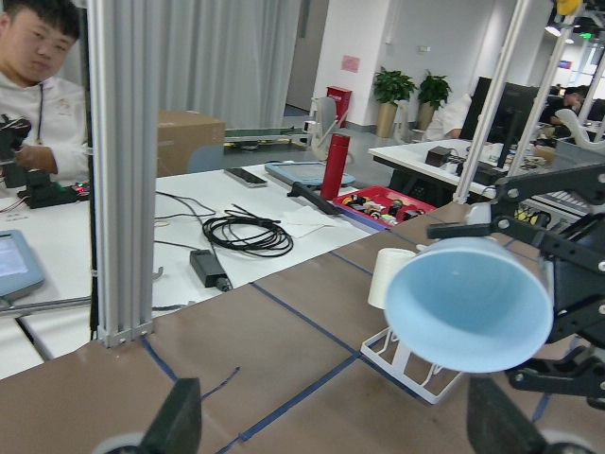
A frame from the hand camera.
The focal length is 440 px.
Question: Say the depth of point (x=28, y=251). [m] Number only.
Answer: 0.83

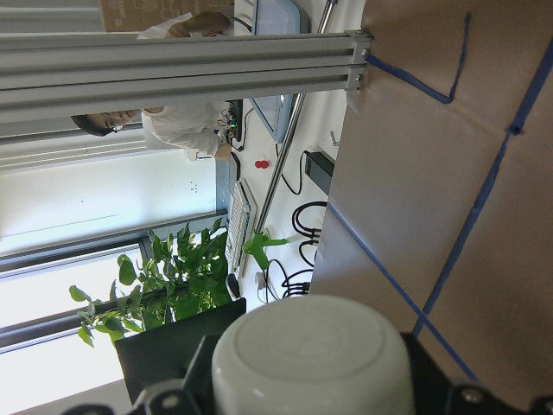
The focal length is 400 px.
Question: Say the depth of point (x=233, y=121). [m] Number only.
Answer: 1.22

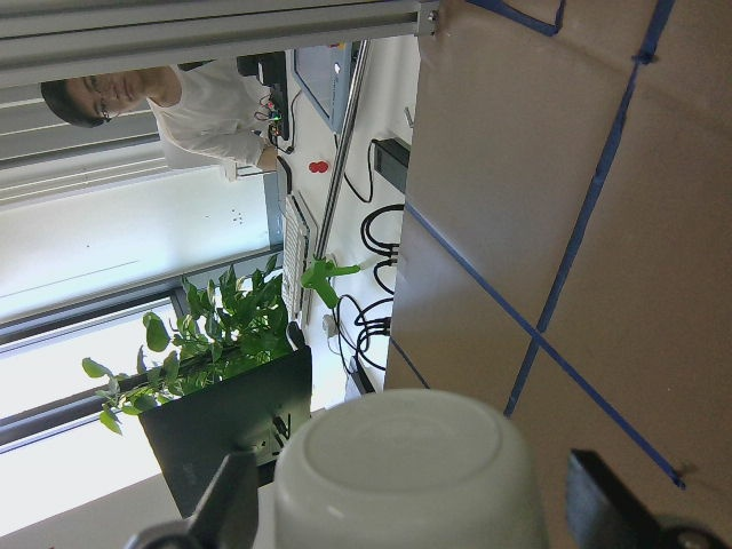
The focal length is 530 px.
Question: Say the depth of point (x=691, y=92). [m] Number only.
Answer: 0.31

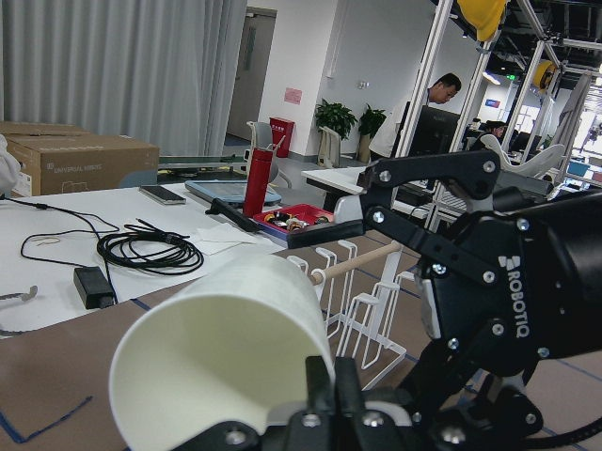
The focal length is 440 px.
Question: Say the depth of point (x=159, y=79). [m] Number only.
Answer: 4.00

